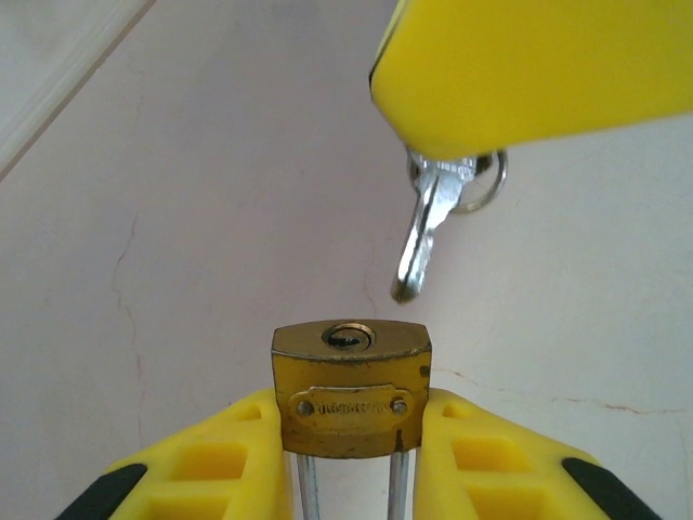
object width the small square brass padlock	2.9 cm
the small square brass padlock distance from lens	7.8 cm
